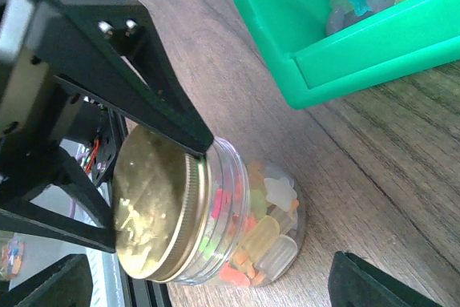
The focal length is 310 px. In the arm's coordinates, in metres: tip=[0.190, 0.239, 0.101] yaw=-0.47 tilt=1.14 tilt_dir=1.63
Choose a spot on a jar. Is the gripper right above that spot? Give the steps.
Jar: at (212, 219)
Where the gripper would land: (350, 288)
Gap right in the picture ≈ -0.023 m
Gap up in the picture ≈ 0.026 m
Picture right, in the arm's axes = (cos(yaw), sin(yaw)) = (cos(-0.47), sin(-0.47)) = (0.892, -0.453)
Picture up, in the arm's axes = (-sin(yaw), cos(yaw)) = (0.453, 0.892)
Move = gap right × picture right + gap up × picture up = -0.023 × (0.892, -0.453) + 0.026 × (0.453, 0.892) = (-0.009, 0.034) m
Target = tip + move = (0.190, 0.239) + (-0.009, 0.034) = (0.181, 0.273) m
Distance to move = √((-0.009)² + 0.034²) = 0.035 m
Lined up (within 0.02 m)? 0.035 ≥ 0.02, so no
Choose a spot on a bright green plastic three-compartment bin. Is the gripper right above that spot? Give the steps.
Bright green plastic three-compartment bin: at (416, 35)
Where the gripper would land: (350, 288)
Gap right in the picture ≈ 0.064 m
Gap up in the picture ≈ 0.088 m
Picture right, in the arm's axes = (cos(yaw), sin(yaw)) = (cos(-0.47), sin(-0.47)) = (0.892, -0.453)
Picture up, in the arm's axes = (-sin(yaw), cos(yaw)) = (0.453, 0.892)
Move = gap right × picture right + gap up × picture up = 0.064 × (0.892, -0.453) + 0.088 × (0.453, 0.892) = (0.097, 0.050) m
Target = tip + move = (0.190, 0.239) + (0.097, 0.050) = (0.287, 0.289) m
Distance to move = √(0.097² + 0.050²) = 0.109 m
Lined up (within 0.02 m)? 0.109 ≥ 0.02, so no
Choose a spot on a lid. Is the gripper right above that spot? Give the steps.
Lid: at (161, 193)
Where the gripper would land: (350, 288)
Gap right in the picture ≈ -0.042 m
Gap up in the picture ≈ 0.039 m
Picture right, in the arm's axes = (cos(yaw), sin(yaw)) = (cos(-0.47), sin(-0.47)) = (0.892, -0.453)
Picture up, in the arm's axes = (-sin(yaw), cos(yaw)) = (0.453, 0.892)
Move = gap right × picture right + gap up × picture up = -0.042 × (0.892, -0.453) + 0.039 × (0.453, 0.892) = (-0.020, 0.054) m
Target = tip + move = (0.190, 0.239) + (-0.020, 0.054) = (0.170, 0.293) m
Distance to move = √((-0.020)² + 0.054²) = 0.058 m
Lined up (within 0.02 m)? 0.058 ≥ 0.02, so no
